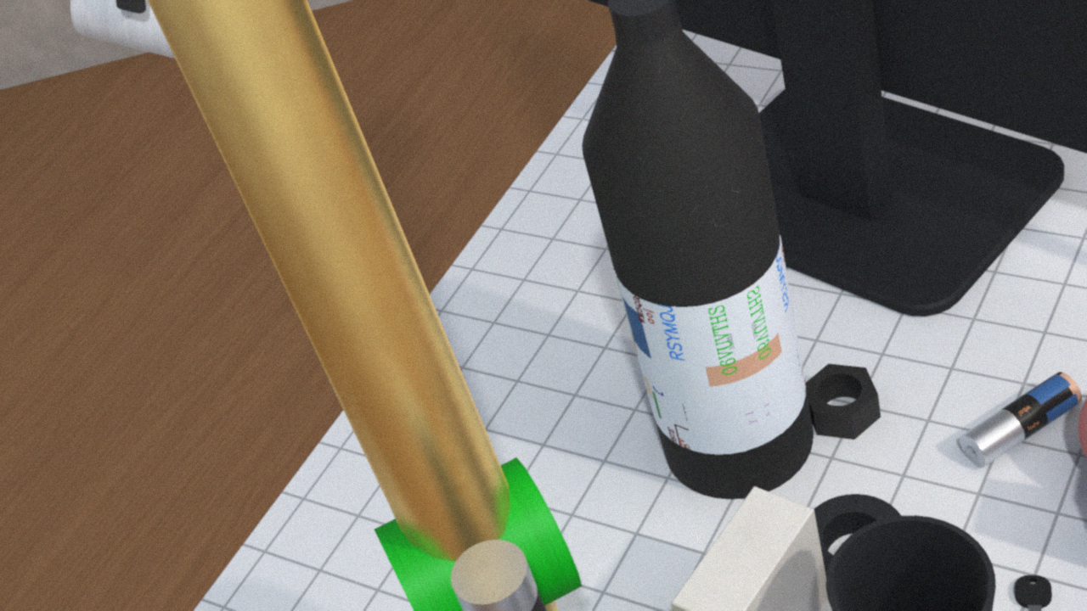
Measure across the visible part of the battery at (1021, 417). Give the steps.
Real size ≈ 7.4 cm
Edge pixels: (967, 454), (1075, 382)
Size in the image = √((1075 − 967)² + (454 − 382)²) = 130 px
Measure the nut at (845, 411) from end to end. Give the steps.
Real size ≈ 4.5 cm
Edge pixels: (837, 364), (850, 439)
Size in the image = √((850 − 837)² + (439 − 364)²) = 76 px
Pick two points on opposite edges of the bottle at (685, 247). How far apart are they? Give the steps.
Real size ≈ 8.5 cm
Edge pixels: (611, 260), (778, 231)
Size in the image = √((778 − 611)² + (260 − 231)²) = 169 px
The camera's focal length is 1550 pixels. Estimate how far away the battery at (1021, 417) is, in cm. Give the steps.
Depth = focal length × real size ÷ size in the image = 1550 × 7.4 ÷ 130 = 88.2 cm
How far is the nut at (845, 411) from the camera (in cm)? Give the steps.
Depth = focal length × real size ÷ size in the image = 1550 × 4.5 ÷ 76 = 91.8 cm
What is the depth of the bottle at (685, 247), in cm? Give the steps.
Depth = focal length × real size ÷ size in the image = 1550 × 8.5 ÷ 169 = 78.0 cm
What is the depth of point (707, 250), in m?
0.754
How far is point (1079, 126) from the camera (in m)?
0.868
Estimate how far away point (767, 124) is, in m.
1.103
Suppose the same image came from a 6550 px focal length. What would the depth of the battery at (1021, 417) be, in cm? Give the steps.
Depth = focal length × real size ÷ size in the image = 6550 × 7.4 ÷ 130 = 372.8 cm
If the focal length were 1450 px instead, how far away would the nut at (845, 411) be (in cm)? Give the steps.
Depth = focal length × real size ÷ size in the image = 1450 × 4.5 ÷ 76 = 85.9 cm
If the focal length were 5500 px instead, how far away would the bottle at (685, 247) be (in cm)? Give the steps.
Depth = focal length × real size ÷ size in the image = 5500 × 8.5 ÷ 169 = 276.6 cm
